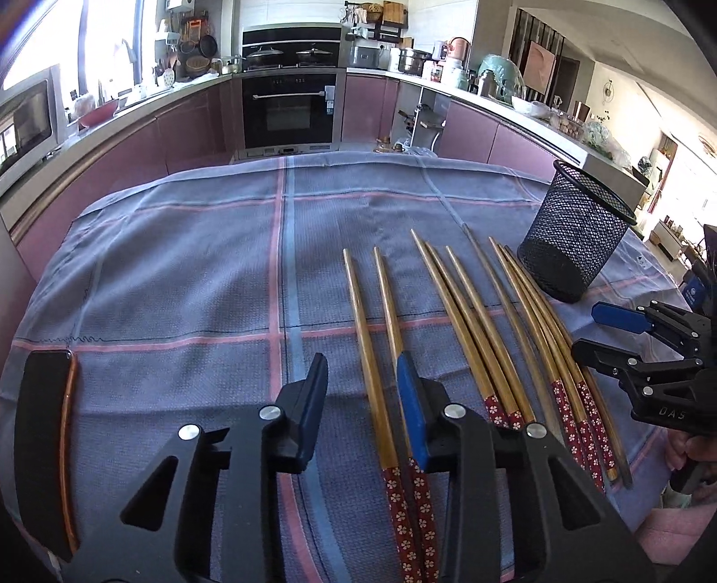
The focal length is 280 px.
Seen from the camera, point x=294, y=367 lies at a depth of 0.134 metres.
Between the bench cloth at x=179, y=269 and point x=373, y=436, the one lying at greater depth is the bench cloth at x=179, y=269.
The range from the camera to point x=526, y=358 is 0.150 metres.
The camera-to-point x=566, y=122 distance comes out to 0.671 metres.
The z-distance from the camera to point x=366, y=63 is 1.763 metres.
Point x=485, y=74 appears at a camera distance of 0.963 metres.
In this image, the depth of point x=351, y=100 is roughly 1.906 metres.
